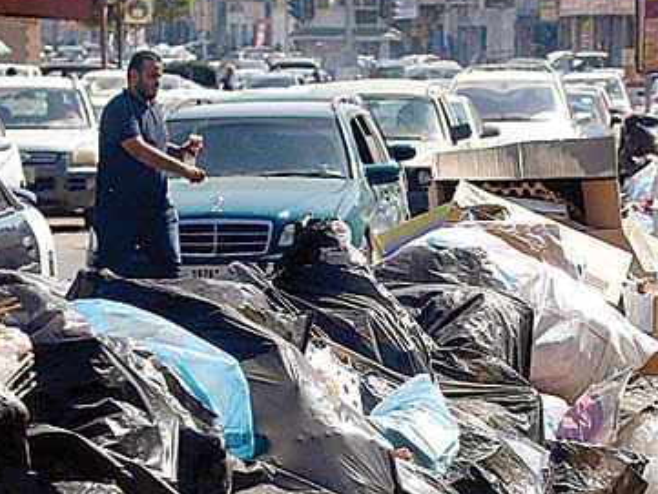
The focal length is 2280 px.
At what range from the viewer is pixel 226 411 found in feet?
18.2

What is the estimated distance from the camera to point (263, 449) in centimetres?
564

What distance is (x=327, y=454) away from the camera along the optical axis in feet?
18.3

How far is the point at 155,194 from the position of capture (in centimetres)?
1303

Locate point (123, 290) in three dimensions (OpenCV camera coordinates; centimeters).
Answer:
(-58, 12, 643)

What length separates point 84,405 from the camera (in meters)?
4.99

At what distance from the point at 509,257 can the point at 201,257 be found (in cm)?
502

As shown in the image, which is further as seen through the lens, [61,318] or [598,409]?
[598,409]

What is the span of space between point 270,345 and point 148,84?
7.58 metres

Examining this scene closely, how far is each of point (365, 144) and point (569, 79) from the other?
24.7 meters

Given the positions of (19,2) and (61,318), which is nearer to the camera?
(61,318)

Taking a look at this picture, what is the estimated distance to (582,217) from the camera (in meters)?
12.4

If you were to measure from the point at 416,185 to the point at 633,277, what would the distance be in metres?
7.38

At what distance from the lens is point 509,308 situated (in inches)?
323

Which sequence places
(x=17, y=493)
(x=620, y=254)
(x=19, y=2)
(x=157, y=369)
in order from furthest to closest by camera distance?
(x=19, y=2) → (x=620, y=254) → (x=157, y=369) → (x=17, y=493)

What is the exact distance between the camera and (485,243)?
9.43m

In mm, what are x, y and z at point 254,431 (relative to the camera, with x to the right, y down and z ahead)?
(-185, 456, 5662)

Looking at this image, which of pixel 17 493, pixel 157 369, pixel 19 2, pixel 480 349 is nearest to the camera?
pixel 17 493

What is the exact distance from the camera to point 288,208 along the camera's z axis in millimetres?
13909

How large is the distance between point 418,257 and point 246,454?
3586 millimetres

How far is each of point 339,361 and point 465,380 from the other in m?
0.79

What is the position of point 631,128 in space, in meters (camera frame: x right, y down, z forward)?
(3.05, -1.19, 22.93)

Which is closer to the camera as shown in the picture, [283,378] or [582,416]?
[283,378]
